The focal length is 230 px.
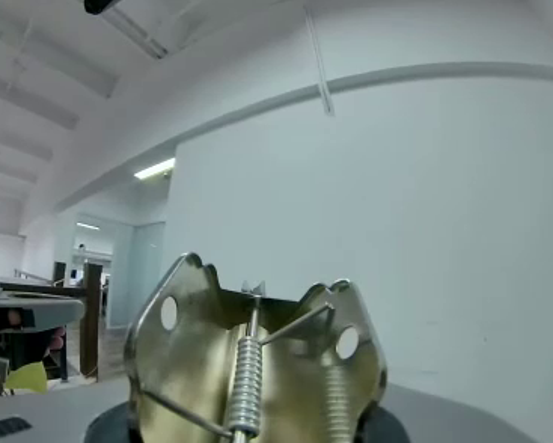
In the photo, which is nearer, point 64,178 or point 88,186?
point 88,186

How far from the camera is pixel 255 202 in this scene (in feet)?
3.545

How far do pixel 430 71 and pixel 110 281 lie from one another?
5281mm

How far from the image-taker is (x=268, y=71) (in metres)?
1.237

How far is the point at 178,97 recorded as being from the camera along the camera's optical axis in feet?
5.171

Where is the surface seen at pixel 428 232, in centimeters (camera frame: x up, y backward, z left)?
(-3.0, -75.3, -54.9)

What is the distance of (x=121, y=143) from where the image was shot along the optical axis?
5.944 ft

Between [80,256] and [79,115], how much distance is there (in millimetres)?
2744

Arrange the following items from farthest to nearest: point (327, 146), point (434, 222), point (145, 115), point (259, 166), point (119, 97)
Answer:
point (119, 97)
point (145, 115)
point (259, 166)
point (327, 146)
point (434, 222)

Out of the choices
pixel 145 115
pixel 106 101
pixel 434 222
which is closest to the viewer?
pixel 434 222

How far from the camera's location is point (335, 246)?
2.875 feet

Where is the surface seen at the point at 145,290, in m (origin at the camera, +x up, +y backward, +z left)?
(-1.280, -3.763, 2.490)

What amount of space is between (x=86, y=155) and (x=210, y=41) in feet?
6.621

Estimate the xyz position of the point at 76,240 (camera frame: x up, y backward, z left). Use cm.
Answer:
(-28.5, -355.2, 400.2)

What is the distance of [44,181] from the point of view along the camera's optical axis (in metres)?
3.372

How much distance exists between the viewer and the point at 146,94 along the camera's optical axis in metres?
1.869

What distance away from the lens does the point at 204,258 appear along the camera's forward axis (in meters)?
1.113

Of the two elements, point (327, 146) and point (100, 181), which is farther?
point (100, 181)

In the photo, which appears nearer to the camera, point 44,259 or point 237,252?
point 237,252

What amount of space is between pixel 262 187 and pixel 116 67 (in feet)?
9.377

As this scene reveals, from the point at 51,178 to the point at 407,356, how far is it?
207.68 inches

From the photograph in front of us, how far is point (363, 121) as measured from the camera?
0.972m

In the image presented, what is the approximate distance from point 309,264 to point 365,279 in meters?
0.221
